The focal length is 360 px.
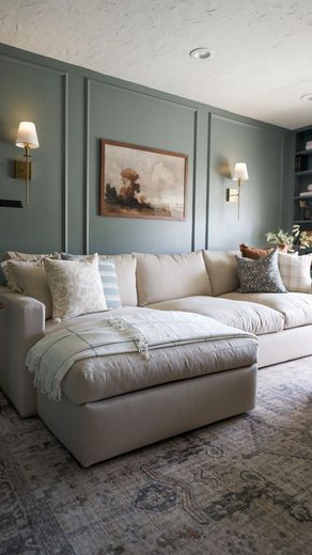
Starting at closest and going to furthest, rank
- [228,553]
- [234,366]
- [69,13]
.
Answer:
1. [228,553]
2. [234,366]
3. [69,13]

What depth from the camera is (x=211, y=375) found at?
1943mm

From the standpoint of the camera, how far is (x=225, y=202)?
4.23m

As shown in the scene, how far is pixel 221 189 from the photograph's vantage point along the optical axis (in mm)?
4167

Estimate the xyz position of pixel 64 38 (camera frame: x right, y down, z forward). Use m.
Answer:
(-0.67, -1.75, 2.68)

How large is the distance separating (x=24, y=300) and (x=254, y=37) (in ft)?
7.95

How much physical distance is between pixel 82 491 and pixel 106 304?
1.31m

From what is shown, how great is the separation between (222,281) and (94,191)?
148 centimetres

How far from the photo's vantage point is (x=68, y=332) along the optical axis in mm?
1837

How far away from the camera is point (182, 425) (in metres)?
1.84

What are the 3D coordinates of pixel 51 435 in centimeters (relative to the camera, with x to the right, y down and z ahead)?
(-53, 81, 188)

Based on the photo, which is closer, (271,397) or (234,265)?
(271,397)

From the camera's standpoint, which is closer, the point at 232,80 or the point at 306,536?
the point at 306,536

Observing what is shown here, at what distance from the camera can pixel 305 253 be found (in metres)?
4.81

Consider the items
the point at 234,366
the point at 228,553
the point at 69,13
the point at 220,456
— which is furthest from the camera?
the point at 69,13

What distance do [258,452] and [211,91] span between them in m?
3.24

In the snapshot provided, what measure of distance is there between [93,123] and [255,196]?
2.23 metres

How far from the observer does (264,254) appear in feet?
12.1

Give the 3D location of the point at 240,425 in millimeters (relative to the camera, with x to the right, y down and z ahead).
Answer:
(467, 813, 2005)

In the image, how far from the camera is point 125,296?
9.72 ft

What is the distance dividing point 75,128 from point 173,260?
1.44 m

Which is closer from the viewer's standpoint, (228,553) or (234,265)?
(228,553)

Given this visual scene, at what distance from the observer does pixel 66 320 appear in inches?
89.4
